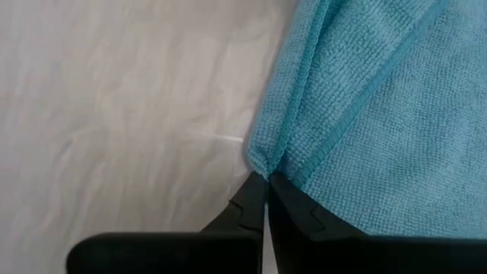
remaining gripper advance to the towel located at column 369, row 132? Tell me briefly.
Still 0.6 in.
Give the two-axis move, ignoring depth, that centers the gripper on the towel. Tell me briefly.
1.9 in right and 0.7 in up, then it's aligned.
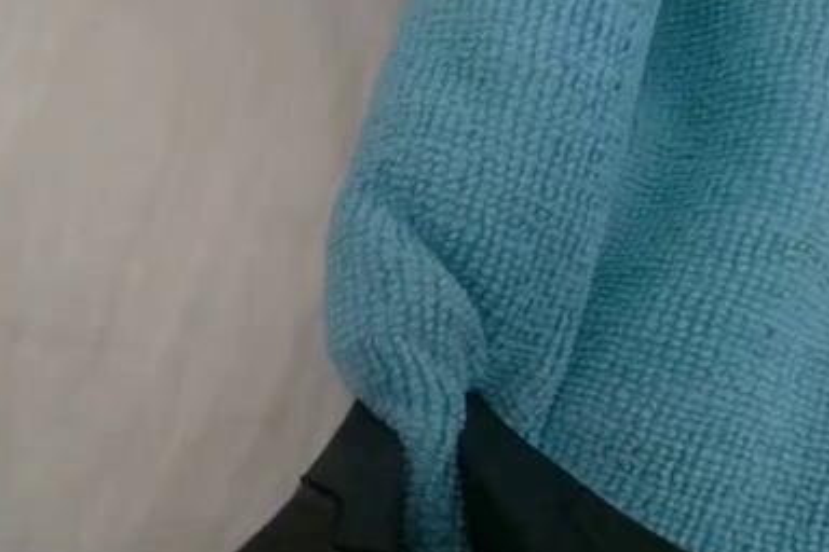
remaining gripper advance to the cloth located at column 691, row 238? Tell me briefly.
Still 0.7 in.
Give the two-axis move, ignoring depth, that centers the gripper on the cloth. Tell me briefly.
1.7 in right and 1.0 in up, then it's aligned.
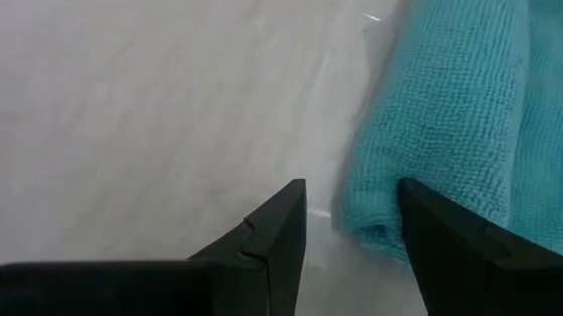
remaining gripper advance to the towel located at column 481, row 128? Tell me briefly.
Still 0.5 in.
Give the two-axis move, ignoring depth, that centers the gripper on the towel. Tell me briefly.
1.8 in right and 0.7 in up, then it's aligned.
